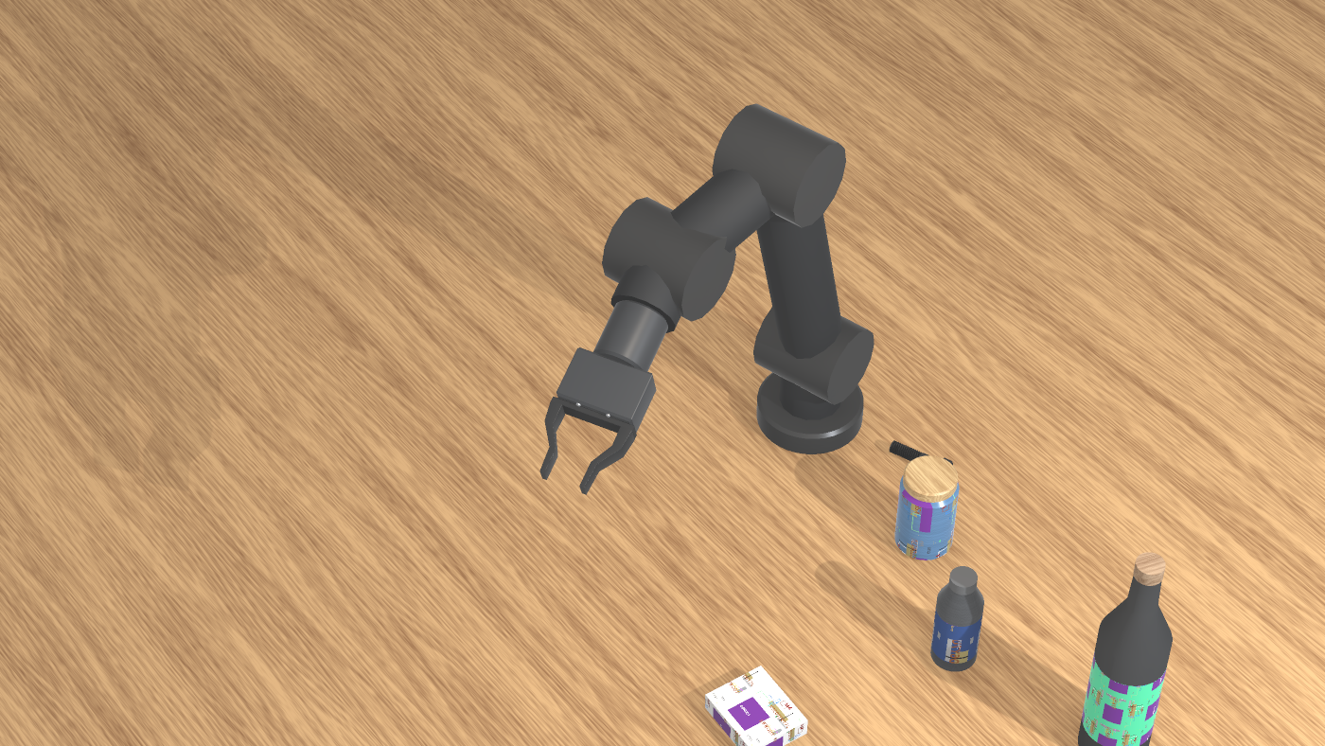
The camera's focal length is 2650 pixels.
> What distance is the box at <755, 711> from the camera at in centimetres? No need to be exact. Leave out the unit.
287
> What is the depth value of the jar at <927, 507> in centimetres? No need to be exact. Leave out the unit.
298
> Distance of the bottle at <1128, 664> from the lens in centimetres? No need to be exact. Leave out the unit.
271
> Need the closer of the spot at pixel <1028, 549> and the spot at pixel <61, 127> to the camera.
spot at pixel <1028, 549>
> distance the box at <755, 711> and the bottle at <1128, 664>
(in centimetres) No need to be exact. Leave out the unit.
41
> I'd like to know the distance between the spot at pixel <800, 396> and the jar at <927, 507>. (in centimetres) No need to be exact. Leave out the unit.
24
